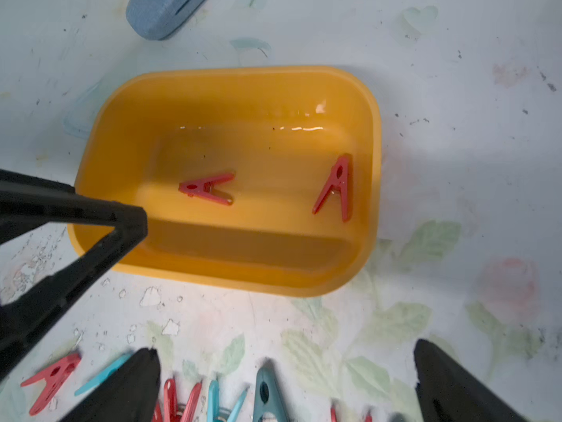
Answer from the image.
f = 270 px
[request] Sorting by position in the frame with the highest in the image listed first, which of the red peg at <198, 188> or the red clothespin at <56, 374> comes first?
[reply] The red peg.
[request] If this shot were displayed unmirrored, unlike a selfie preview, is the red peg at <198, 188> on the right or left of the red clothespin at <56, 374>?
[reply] Right.
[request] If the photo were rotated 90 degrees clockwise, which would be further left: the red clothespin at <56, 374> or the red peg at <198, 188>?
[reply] The red clothespin.
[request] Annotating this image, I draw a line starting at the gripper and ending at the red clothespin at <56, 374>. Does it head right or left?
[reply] Left.
